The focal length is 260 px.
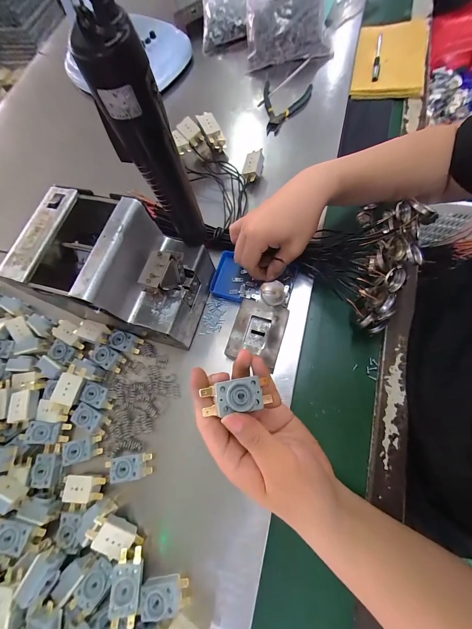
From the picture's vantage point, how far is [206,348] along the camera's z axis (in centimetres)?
35.6

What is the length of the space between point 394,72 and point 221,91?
39.0 cm

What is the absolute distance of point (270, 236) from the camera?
0.296m

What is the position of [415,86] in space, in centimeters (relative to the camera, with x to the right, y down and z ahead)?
(34.2, -43.3, 48.7)

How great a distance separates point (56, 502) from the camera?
0.310 metres

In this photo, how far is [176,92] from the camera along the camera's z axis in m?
0.617

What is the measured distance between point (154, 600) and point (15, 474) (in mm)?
219

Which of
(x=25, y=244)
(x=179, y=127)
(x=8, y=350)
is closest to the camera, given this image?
(x=25, y=244)

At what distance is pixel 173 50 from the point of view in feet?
1.878

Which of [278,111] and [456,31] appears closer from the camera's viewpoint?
[278,111]

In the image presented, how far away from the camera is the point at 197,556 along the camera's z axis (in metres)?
0.283

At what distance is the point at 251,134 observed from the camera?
757 mm

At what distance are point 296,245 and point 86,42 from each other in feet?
0.776

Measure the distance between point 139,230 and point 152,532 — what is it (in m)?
0.347

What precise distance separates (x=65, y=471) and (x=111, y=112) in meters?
0.389

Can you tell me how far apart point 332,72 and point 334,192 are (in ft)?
1.474

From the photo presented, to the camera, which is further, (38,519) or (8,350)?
(8,350)

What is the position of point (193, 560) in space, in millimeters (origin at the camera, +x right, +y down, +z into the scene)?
(-47, 271, 282)

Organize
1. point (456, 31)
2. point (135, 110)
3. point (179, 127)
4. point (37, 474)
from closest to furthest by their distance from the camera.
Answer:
point (135, 110)
point (37, 474)
point (179, 127)
point (456, 31)

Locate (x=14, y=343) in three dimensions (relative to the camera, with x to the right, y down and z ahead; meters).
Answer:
(-0.333, 0.044, 0.385)

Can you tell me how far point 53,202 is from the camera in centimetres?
28.9

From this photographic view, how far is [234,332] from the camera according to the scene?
1.079ft

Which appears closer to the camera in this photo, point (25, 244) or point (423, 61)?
point (25, 244)
